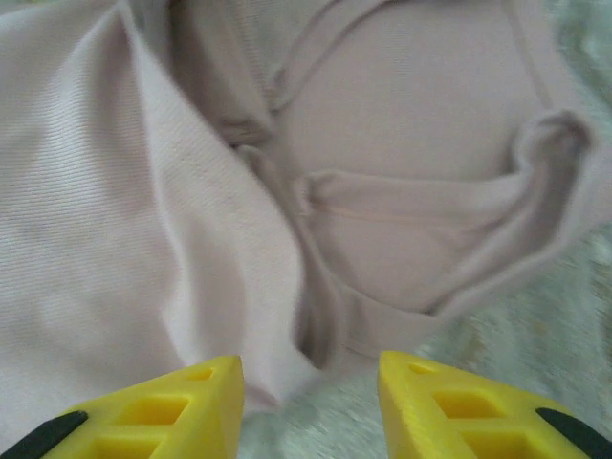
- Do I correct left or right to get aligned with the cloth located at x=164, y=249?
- Left
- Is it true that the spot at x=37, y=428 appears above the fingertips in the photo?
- No
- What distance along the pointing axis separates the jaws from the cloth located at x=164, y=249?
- 3.2 inches
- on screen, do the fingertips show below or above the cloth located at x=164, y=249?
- Below
